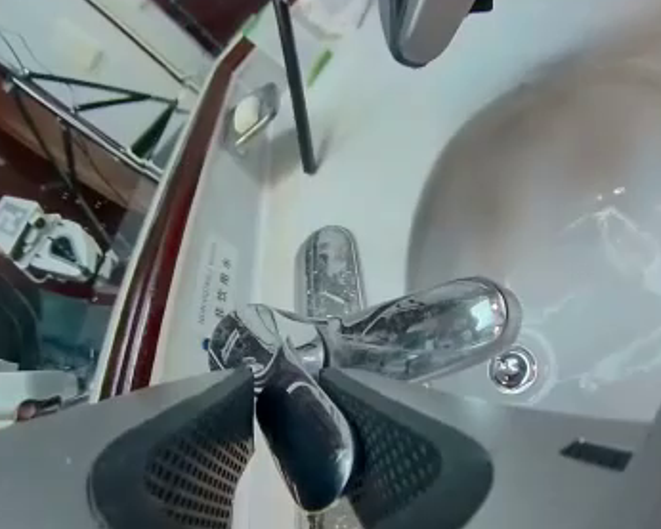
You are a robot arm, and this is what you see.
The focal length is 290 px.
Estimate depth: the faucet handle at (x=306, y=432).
From where the picture was taken, the faucet handle at (x=306, y=432) is about 101 mm away.

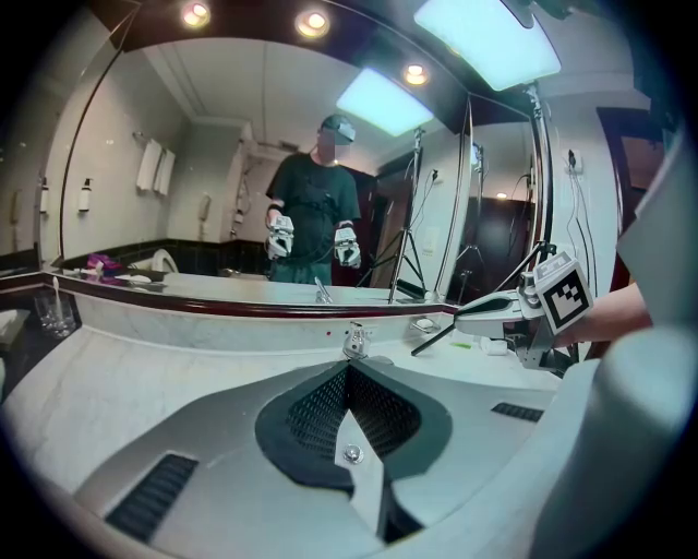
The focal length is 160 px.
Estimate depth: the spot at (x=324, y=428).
From where the picture was taken, the spot at (x=324, y=428) is about 74 mm away.

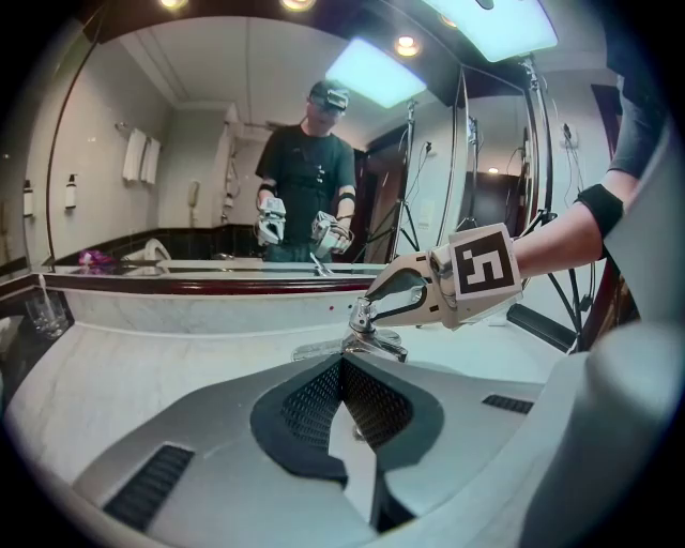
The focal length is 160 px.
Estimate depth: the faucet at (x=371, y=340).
From where the picture was taken, the faucet at (x=371, y=340) is about 273 mm away.

